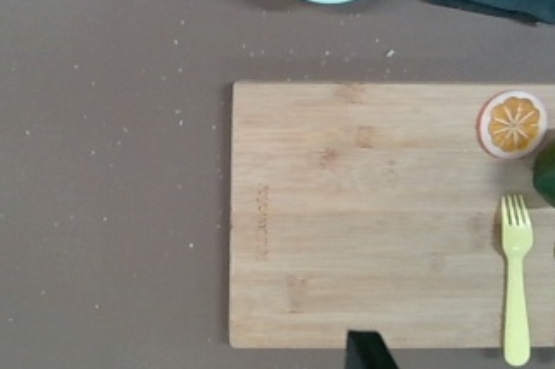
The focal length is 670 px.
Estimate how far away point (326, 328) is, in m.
0.587
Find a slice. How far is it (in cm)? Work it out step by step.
Position in the image: (514, 118)
Opposite edges: (478, 124), (545, 124)
Span in the image = 545 - 478 = 67 px
Real span ≈ 5.6 cm
Distance from the camera = focal length × real span / span in the image = 670 × 5.6 / 67 = 56.0 cm
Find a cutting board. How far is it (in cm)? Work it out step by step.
Position in the image: (364, 185)
Opposite edges: (428, 85), (428, 347)
Span in the image = 347 - 85 = 262 px
Real span ≈ 23.5 cm
Distance from the camera = focal length × real span / span in the image = 670 × 23.5 / 262 = 60.1 cm
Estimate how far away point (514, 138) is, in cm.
55.2
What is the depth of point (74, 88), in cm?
56.4
